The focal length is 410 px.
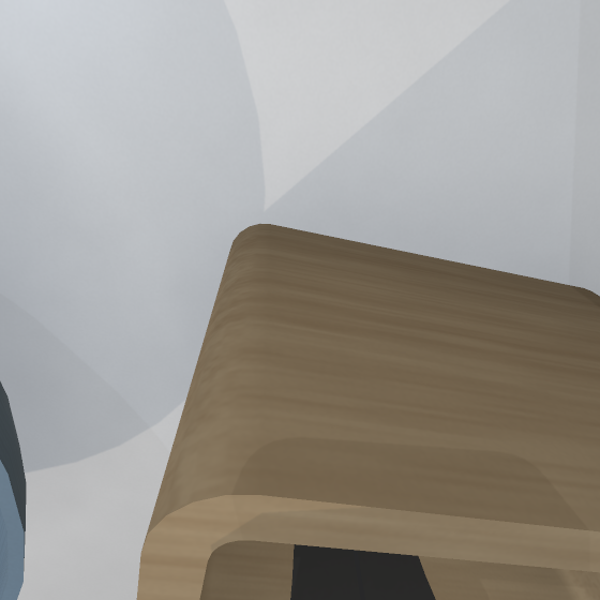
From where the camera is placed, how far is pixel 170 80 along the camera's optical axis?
91 millimetres

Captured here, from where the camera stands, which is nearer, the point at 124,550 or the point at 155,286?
the point at 155,286

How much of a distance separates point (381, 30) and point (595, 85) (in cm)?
5.2

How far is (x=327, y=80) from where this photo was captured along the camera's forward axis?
9.3 cm

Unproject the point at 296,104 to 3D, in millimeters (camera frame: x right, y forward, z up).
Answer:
(-1, 95, 45)

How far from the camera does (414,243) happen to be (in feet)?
0.366

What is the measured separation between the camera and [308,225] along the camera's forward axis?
0.354 feet

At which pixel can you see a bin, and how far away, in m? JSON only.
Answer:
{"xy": [384, 426], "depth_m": 0.046}

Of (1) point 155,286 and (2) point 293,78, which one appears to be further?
(1) point 155,286

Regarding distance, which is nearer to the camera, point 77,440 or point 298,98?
point 298,98

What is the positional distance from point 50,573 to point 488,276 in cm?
20.0

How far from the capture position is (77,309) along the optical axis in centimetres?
11.5

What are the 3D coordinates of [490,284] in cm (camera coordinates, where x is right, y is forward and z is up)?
(4.7, 10.3, 0.4)

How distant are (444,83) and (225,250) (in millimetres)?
66

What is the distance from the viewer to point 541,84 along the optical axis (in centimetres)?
9.6

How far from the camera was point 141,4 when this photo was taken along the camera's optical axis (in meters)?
0.085

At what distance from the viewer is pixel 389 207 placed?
10.7 centimetres

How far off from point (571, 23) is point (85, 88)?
10.8 centimetres
